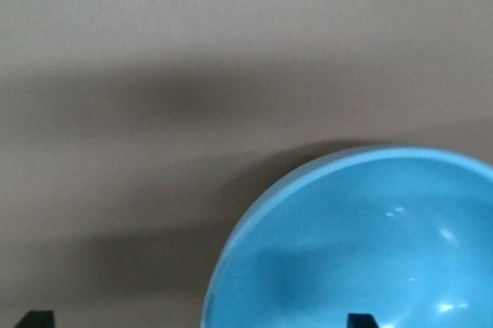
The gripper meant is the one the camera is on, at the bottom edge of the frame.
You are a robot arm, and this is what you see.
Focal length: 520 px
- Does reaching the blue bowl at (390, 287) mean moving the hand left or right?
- Confirmed: right.
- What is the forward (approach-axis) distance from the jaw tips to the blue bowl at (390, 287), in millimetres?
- 65 mm or so.
